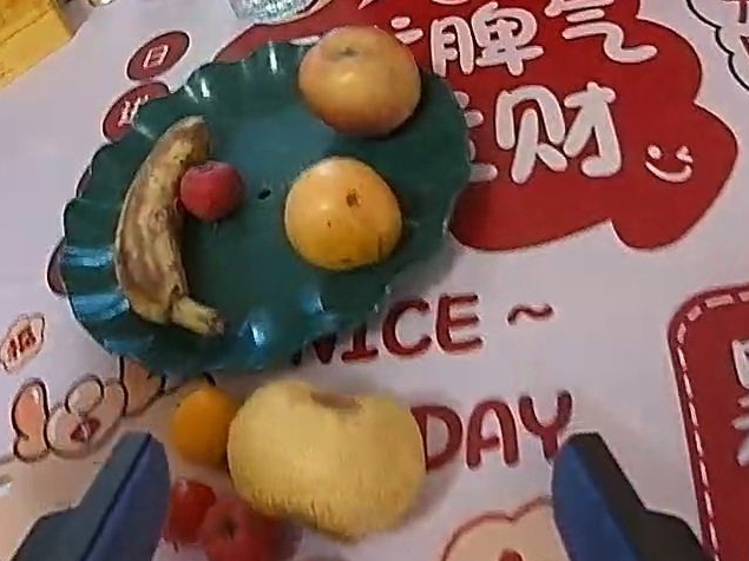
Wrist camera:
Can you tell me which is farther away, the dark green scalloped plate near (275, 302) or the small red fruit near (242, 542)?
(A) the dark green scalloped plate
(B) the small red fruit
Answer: (A) the dark green scalloped plate
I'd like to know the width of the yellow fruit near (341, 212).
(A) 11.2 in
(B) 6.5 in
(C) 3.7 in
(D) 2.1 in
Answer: (D) 2.1 in
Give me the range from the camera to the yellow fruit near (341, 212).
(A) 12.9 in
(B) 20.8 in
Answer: (A) 12.9 in
